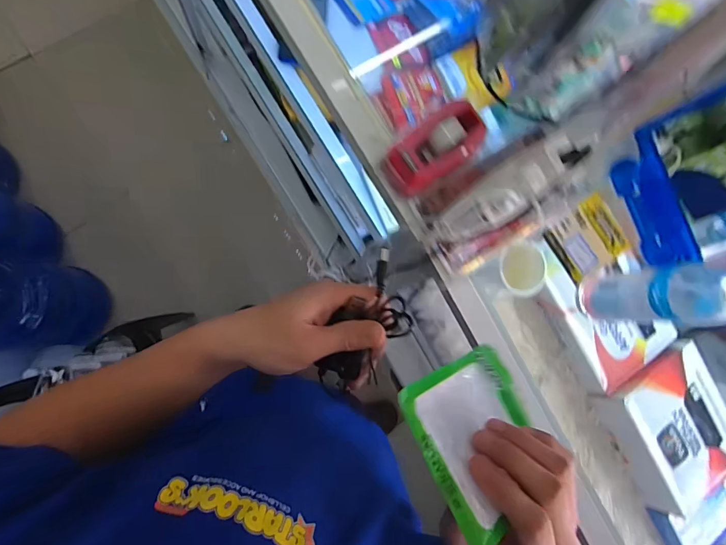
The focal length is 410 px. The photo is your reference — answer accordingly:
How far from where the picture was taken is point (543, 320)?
2.207ft

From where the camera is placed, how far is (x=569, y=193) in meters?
0.437

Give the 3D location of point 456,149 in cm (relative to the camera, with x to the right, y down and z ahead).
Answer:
(8.9, -11.5, 39.5)

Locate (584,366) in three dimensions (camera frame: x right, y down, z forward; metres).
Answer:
(0.357, 0.153, 0.650)

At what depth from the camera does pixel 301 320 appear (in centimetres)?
29.6

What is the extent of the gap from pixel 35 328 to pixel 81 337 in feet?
0.698

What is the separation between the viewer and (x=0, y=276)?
1029 mm

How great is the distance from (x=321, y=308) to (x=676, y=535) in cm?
76.3

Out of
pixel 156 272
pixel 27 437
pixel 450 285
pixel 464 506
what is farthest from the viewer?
pixel 156 272

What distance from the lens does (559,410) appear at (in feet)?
2.149

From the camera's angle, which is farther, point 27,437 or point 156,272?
point 156,272

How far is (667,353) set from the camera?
0.681 m

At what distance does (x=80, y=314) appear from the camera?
1215 millimetres

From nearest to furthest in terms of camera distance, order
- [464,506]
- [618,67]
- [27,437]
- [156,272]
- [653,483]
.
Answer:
1. [464,506]
2. [27,437]
3. [618,67]
4. [653,483]
5. [156,272]

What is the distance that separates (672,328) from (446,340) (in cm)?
39.0

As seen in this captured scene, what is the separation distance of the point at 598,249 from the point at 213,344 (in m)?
0.402

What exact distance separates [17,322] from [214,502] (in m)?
1.094

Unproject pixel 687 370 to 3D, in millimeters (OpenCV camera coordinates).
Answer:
(531, 161, 660)

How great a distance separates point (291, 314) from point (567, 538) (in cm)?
23.0

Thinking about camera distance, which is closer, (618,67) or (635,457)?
(618,67)

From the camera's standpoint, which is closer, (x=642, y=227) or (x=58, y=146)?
(x=642, y=227)

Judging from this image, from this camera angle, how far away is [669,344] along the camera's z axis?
2.231ft

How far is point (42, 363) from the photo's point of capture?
3.623ft
